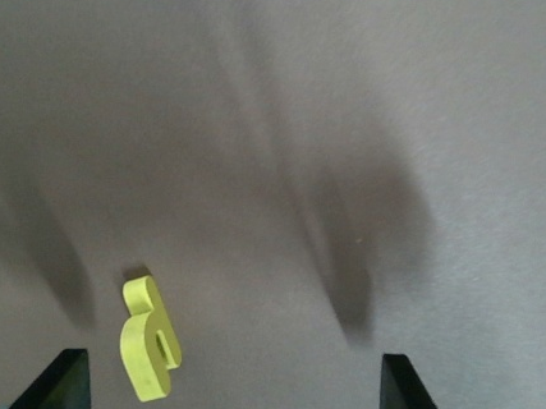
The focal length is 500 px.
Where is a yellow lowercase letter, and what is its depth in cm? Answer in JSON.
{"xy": [148, 339], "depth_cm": 15.3}
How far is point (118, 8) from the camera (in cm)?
13.9
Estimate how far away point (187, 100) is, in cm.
14.5
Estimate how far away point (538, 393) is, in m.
0.165
